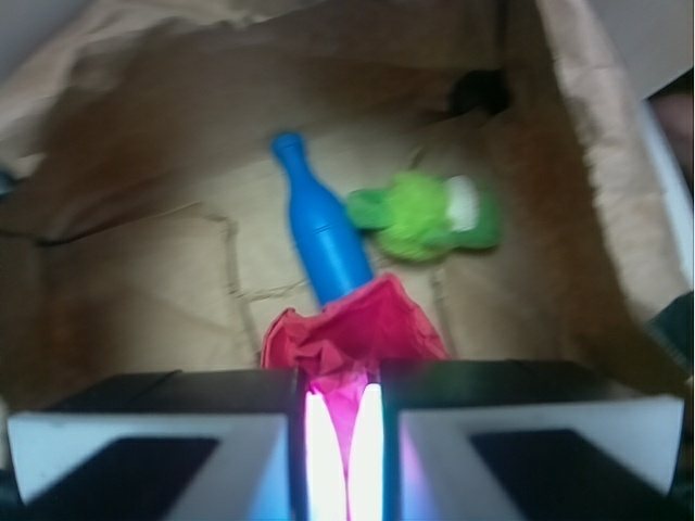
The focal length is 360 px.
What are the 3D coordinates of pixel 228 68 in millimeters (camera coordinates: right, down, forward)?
(-45, -87, 155)

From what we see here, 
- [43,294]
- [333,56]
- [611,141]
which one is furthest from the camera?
[43,294]

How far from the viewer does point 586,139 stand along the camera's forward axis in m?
0.08

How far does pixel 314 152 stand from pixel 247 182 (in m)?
0.04

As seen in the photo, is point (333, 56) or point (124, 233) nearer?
point (333, 56)

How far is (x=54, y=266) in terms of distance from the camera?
0.613ft

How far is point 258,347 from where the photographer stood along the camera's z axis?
188mm

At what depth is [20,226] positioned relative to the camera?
15.0 centimetres

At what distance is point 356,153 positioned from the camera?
19.8cm

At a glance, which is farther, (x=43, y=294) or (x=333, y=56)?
(x=43, y=294)

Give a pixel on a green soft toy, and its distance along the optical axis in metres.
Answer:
(426, 214), 0.163 metres

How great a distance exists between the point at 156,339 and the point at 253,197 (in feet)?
0.30

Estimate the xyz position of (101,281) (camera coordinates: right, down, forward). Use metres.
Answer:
(-0.125, 0.009, 0.190)

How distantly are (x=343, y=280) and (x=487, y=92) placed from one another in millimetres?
118

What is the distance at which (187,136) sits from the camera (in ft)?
0.58

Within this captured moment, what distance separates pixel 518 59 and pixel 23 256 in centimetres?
21.9

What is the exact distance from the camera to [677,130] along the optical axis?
19.6 centimetres

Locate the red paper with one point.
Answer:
[354, 331]

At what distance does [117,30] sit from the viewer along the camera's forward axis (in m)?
0.10
